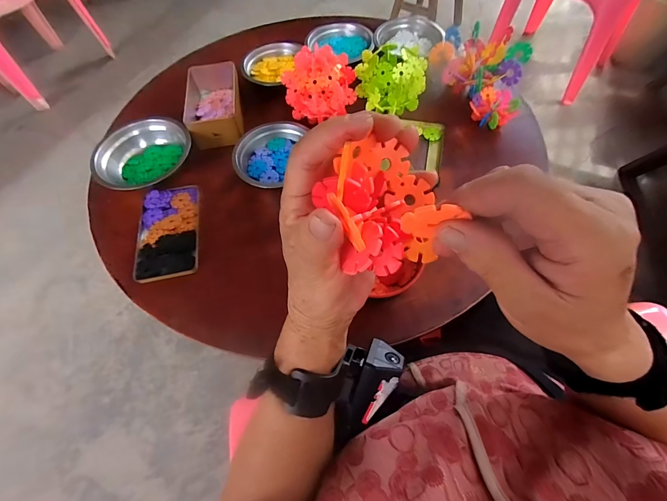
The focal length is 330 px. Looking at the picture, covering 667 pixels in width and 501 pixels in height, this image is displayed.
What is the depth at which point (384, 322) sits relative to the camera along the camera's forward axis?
446 millimetres

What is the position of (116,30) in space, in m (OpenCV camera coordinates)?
(-1.101, -1.119, 1.678)

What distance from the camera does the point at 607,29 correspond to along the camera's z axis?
1.092 m

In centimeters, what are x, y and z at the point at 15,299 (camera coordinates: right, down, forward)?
(-98.9, 15.2, 102.5)

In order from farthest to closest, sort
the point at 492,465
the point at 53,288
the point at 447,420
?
the point at 53,288, the point at 447,420, the point at 492,465

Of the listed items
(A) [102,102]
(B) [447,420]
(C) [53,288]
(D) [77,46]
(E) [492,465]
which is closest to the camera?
(E) [492,465]

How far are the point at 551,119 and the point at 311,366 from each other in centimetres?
142.0

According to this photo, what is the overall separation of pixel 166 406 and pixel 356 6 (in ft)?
6.337

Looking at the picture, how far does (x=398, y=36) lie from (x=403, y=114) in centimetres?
22.4

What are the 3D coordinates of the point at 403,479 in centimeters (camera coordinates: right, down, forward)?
(4.8, 15.6, 22.5)

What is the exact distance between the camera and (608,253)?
0.125m

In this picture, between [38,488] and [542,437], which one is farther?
[38,488]

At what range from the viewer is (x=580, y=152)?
3.734ft

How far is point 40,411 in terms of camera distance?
872mm

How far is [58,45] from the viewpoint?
5.098 ft

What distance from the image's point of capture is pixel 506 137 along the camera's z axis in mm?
592

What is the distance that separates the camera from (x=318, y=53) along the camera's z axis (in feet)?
1.716

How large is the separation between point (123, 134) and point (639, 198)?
57.18 inches

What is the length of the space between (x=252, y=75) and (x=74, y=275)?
0.896m

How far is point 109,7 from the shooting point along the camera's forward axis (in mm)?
1779

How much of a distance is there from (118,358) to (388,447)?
0.978 meters

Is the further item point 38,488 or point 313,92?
point 38,488

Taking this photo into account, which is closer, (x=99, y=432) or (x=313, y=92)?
(x=313, y=92)
